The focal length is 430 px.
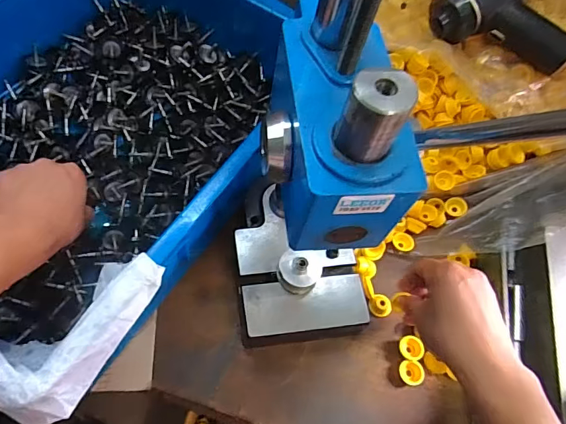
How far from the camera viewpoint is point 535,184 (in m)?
0.520

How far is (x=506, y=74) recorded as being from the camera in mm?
516

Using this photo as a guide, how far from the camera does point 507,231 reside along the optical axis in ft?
1.644

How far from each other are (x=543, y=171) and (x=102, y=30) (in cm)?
58.7

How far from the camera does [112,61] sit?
1.814ft

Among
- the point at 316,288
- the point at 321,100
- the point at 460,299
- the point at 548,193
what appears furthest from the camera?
the point at 548,193

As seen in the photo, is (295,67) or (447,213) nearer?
(295,67)

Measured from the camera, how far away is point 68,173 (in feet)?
1.262

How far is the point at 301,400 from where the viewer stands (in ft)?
1.427

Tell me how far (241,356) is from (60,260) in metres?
0.212

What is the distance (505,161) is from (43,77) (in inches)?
22.83

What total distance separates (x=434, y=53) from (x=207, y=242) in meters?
0.347

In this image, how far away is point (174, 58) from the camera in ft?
1.857

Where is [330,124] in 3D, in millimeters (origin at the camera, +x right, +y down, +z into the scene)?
(26, -49, 245)

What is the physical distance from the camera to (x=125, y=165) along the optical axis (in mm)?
500

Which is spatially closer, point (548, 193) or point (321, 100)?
point (321, 100)

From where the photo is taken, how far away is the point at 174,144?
52.1cm

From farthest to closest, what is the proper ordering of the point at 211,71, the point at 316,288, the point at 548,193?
the point at 211,71
the point at 548,193
the point at 316,288

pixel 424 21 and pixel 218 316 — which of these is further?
pixel 424 21

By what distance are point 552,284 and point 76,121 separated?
22.16 inches

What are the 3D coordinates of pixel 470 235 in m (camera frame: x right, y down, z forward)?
(0.216, 0.027, 0.518)

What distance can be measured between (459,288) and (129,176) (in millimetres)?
364

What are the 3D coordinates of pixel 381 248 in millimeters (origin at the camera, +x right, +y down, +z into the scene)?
(114, 43, 511)
